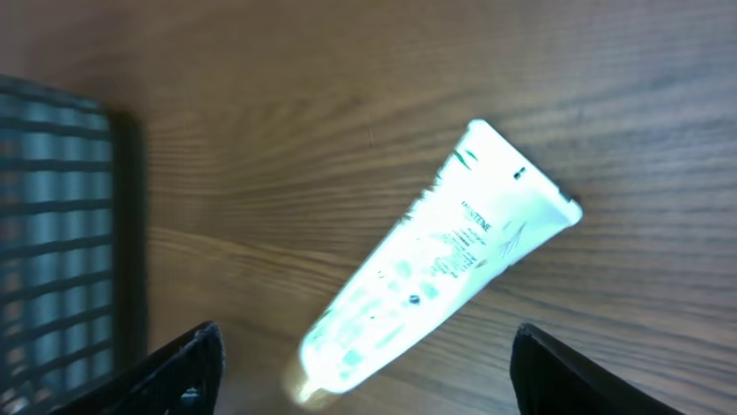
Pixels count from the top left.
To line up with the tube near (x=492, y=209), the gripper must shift right.
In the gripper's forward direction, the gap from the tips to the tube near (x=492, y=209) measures 0.117 metres.
